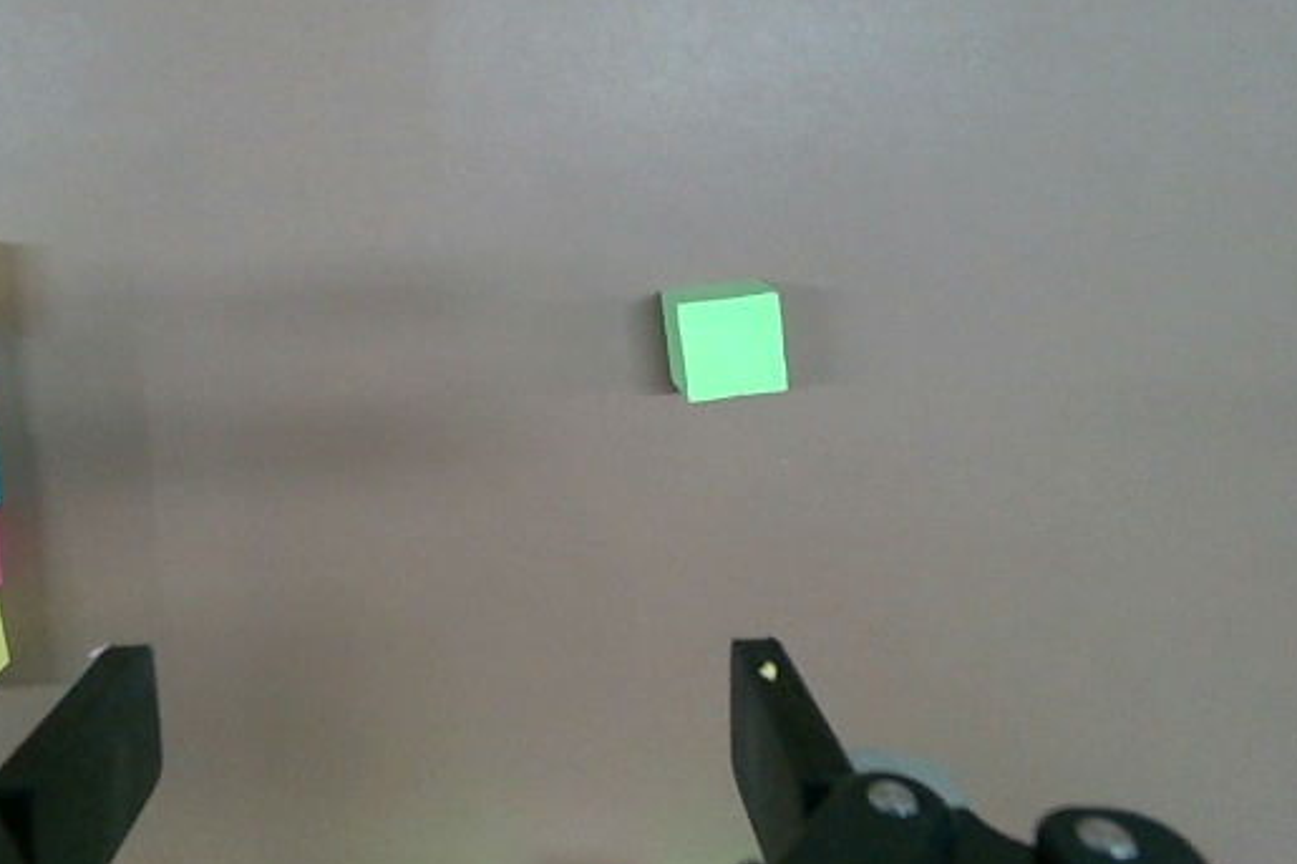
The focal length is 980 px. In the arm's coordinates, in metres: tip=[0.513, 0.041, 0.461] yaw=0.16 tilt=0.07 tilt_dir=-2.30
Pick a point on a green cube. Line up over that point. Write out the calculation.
Green cube: at (726, 338)
Spot straight below the gripper: (526, 276)
Offset right in the picture ≈ 0.117 m
Offset up in the picture ≈ -0.029 m
Picture right, in the arm's axes = (cos(yaw), sin(yaw)) = (cos(0.16), sin(0.16)) = (0.987, 0.159)
Picture up, in the arm's axes = (-sin(yaw), cos(yaw)) = (-0.159, 0.987)
Move = offset right × picture right + offset up × picture up = 0.117 × (0.987, 0.159) + (-0.029) × (-0.159, 0.987) = (0.120, -0.010) m
New position = tip + move = (0.513, 0.041) + (0.120, -0.010) = (0.633, 0.031) m
Distance to move = √(0.120² + (-0.010)²) = 0.120 m
Lined up before the move (within 0.02 m)? 0.120 ≥ 0.02, so no
